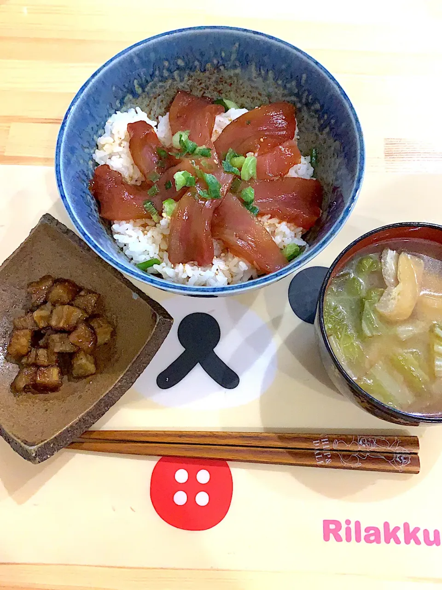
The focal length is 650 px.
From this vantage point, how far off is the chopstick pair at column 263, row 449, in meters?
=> 0.372 meters.
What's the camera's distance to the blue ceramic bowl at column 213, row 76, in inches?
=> 16.2 inches.
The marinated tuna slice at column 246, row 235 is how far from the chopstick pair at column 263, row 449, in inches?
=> 4.8 inches.
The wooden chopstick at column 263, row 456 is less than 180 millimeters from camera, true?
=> Nope.
